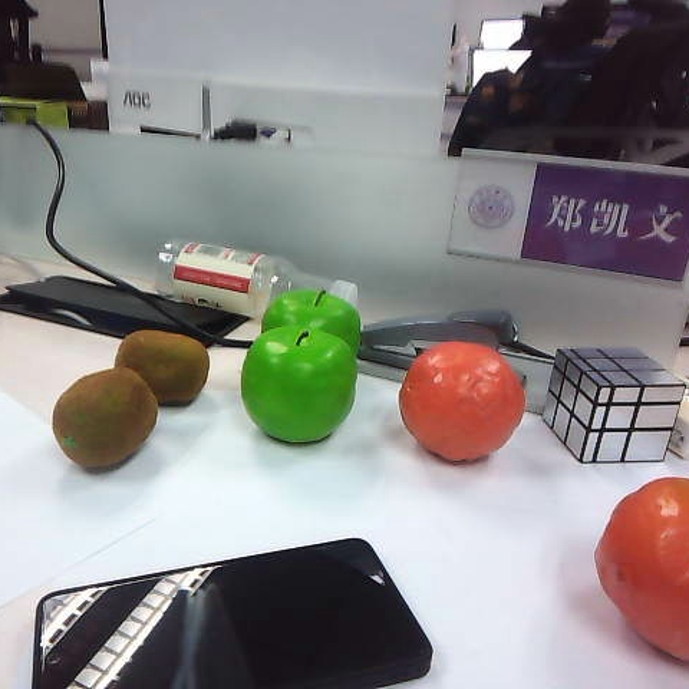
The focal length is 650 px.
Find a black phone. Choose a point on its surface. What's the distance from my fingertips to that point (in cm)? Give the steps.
Where the fingertips would meet: at (194, 596), depth ≈ 9.6 cm
Black phone: at (234, 625), depth ≈ 29.4 cm
Forward = object depth - fingertip depth = 29.4 - 9.6 = 19.8 cm
Right of the fingertips ≈ 0.0 cm
Down from the fingertips ≈ 9.0 cm
Straight-line distance = sqrt(forward^2 + right^2 + down^2) = sqrt(19.8^2 + 0.0^2 + 9.0^2) = 21.7 cm
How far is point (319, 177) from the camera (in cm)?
61.9
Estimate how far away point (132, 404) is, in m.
0.414
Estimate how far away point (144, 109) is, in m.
0.947
